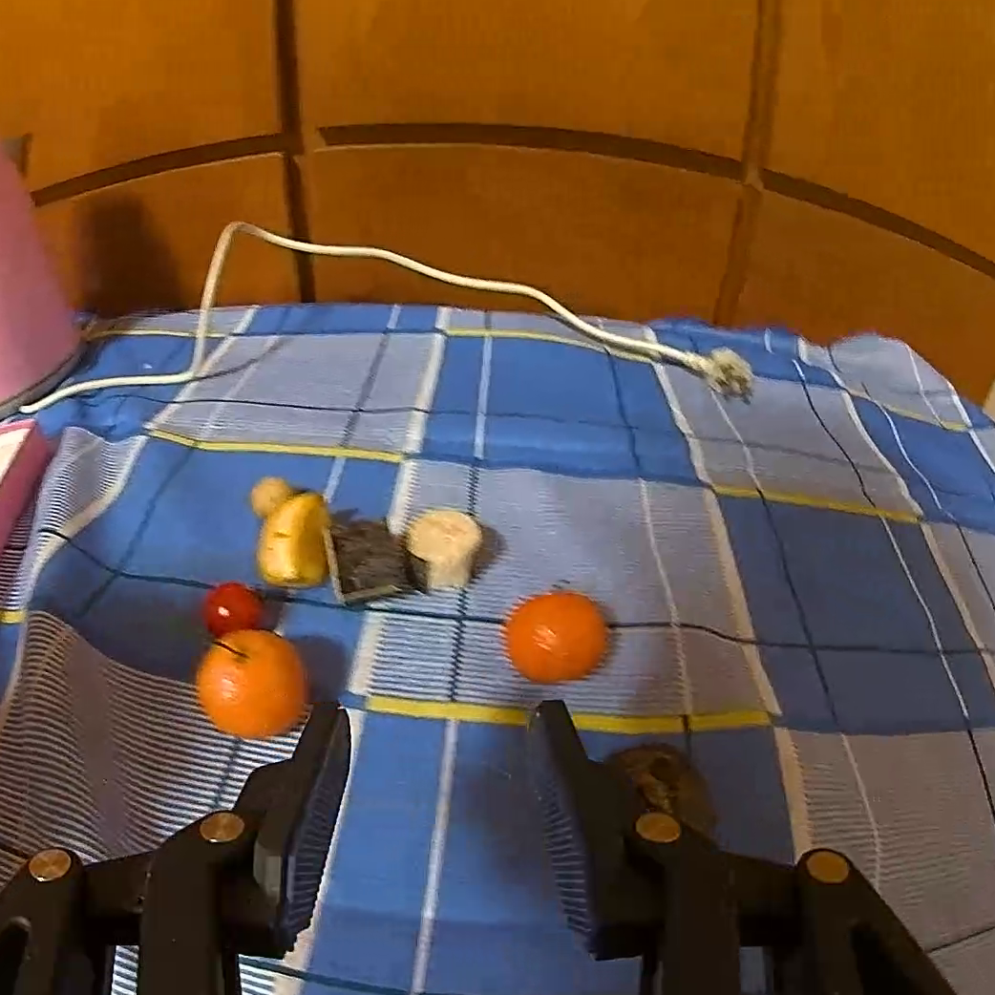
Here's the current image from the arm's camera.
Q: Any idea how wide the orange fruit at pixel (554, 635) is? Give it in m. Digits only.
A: 0.038
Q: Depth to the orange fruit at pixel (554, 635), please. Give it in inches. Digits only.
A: 8.2
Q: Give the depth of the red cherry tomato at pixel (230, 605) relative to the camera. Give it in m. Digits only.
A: 0.228
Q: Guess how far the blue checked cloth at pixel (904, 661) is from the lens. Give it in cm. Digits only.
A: 22.4
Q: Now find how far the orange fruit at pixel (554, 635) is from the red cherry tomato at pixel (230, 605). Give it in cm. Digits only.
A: 12.8
